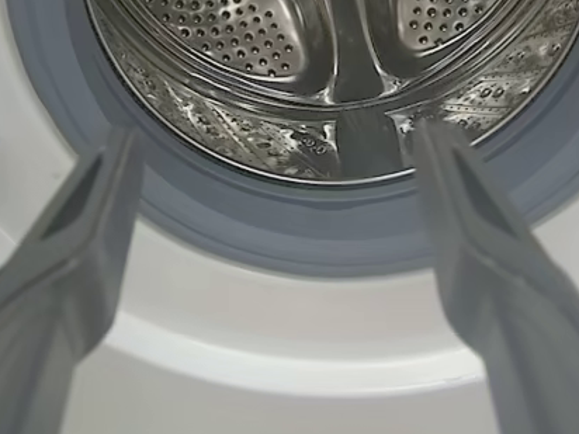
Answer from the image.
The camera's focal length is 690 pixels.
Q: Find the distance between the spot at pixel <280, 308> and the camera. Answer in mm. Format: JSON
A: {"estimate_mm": 454}
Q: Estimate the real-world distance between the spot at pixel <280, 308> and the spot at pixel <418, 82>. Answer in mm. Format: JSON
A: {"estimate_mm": 407}
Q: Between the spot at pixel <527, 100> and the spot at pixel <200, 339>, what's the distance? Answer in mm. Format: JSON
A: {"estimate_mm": 261}
